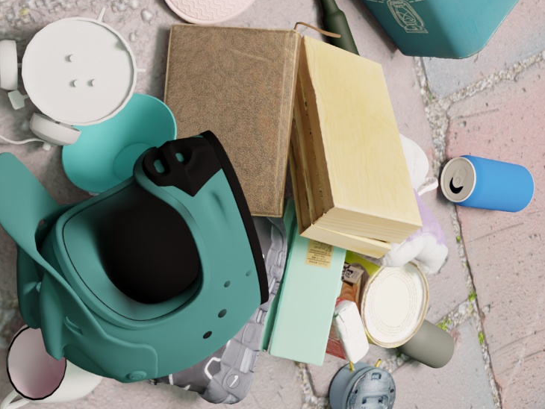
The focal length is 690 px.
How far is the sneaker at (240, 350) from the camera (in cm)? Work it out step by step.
Edges: (282, 219), (179, 387)
True size across the line of sight ≈ 22.4 cm
Apparent size = √((282 − 179)² + (387 − 219)²) = 197 px
Depth = focal length × true size / apparent size = 690 × 22.4 / 197 = 78.5 cm
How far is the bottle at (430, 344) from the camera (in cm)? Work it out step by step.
Edges: (413, 335), (451, 358)
True size across the line of sight ≈ 6.6 cm
Apparent size = √((451 − 413)² + (358 − 335)²) = 44 px
Depth = focal length × true size / apparent size = 690 × 6.6 / 44 = 103.5 cm
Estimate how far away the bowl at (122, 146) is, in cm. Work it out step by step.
Edges: (66, 176), (172, 112)
True size across the line of sight ≈ 13.1 cm
Apparent size = √((172 − 66)² + (176 − 112)²) = 124 px
Depth = focal length × true size / apparent size = 690 × 13.1 / 124 = 72.9 cm
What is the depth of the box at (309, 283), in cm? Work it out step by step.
Edges: (292, 201), (267, 352)
True size across the line of sight ≈ 18.9 cm
Apparent size = √((292 − 267)² + (352 − 201)²) = 153 px
Depth = focal length × true size / apparent size = 690 × 18.9 / 153 = 85.2 cm
